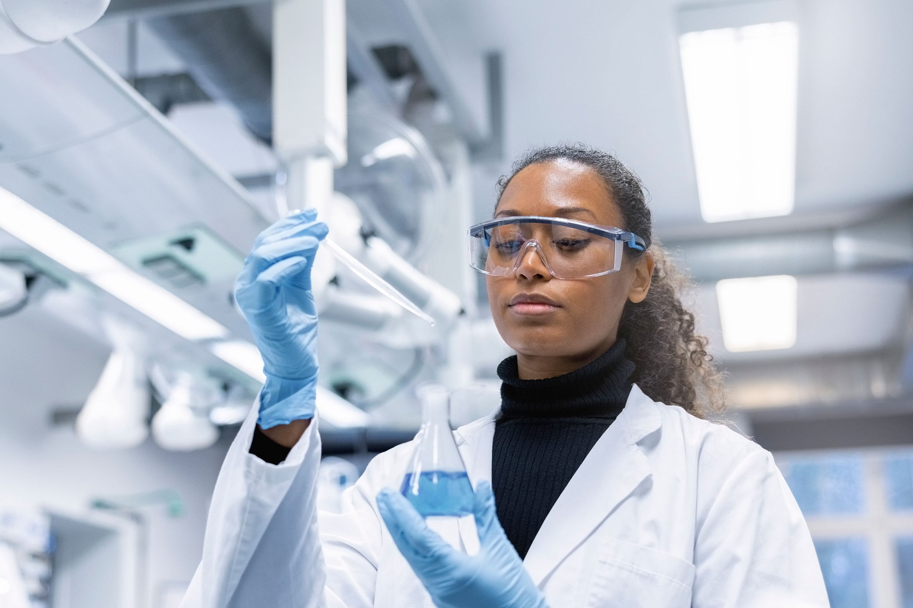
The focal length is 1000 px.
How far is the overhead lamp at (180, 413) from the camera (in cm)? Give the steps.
Edge pixels: (184, 371), (184, 450)
Physical size ~ 29.8 cm
Apparent size = 450 - 371 = 79 px
Distance from the camera = focal length * physical size / apparent size = 1000 * 29.8 / 79 = 377.2 cm
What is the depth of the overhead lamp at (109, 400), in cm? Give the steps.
Edge pixels: (116, 349), (116, 448)
Physical size ~ 33.9 cm
Apparent size = 448 - 349 = 99 px
Distance from the camera = focal length * physical size / apparent size = 1000 * 33.9 / 99 = 342.4 cm
